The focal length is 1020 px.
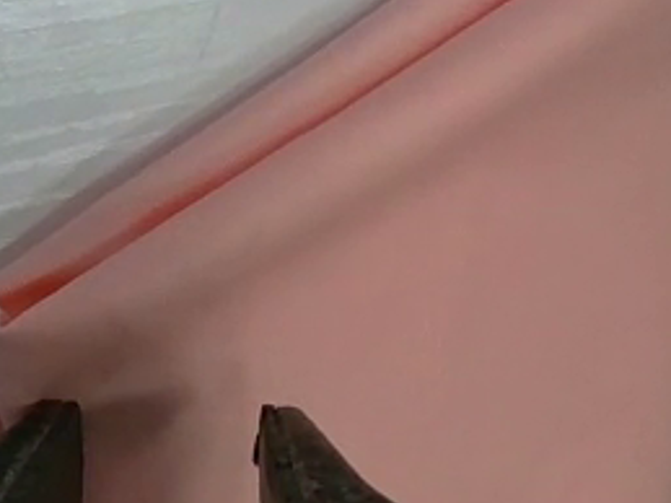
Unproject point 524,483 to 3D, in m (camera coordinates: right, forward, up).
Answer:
(0.039, 0.216, -0.049)

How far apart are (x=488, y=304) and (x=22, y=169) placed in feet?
0.325

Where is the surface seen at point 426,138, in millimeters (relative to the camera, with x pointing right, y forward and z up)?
(15, 181, 19)

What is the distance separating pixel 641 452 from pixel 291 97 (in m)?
0.128

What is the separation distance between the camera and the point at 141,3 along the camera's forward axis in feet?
0.480

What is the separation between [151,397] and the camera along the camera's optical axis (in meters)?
0.156

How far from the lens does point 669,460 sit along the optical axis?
0.806 ft

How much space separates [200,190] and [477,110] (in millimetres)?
58

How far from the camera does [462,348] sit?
200 mm

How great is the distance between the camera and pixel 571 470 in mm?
225

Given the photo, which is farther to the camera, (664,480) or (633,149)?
(664,480)

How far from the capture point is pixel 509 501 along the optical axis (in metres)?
0.214

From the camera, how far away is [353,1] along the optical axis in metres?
0.169

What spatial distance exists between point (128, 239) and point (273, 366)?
3.7 cm

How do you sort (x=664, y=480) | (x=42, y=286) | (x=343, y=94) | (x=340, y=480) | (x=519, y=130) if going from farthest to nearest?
(x=664, y=480) > (x=519, y=130) > (x=343, y=94) > (x=42, y=286) > (x=340, y=480)

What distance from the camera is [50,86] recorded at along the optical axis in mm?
140

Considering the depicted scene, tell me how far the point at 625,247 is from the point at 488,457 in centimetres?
5.4

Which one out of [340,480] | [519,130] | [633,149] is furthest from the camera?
[633,149]

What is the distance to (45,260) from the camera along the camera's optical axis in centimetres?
14.2

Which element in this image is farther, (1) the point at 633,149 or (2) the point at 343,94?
(1) the point at 633,149

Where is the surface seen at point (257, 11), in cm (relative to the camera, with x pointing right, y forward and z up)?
(-1.2, 15.8, 3.7)

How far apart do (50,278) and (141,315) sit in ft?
0.051

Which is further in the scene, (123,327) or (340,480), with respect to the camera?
(123,327)
